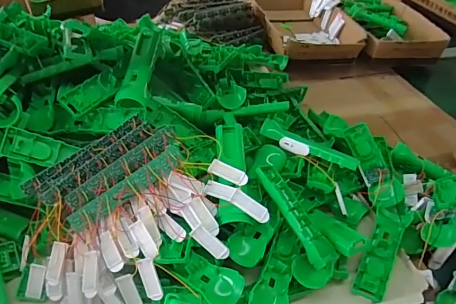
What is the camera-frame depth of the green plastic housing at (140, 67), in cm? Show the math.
Edge pixels: (145, 27), (136, 103)
Actual span across the line of sight ≈ 12.6 cm
Span in pixels = sqrt((145 - 136)^2 + (103 - 27)^2) = 77 px
Focal length ≈ 390 px
Depth = focal length * actual span / span in pixels = 390 * 12.6 / 77 = 63.8 cm
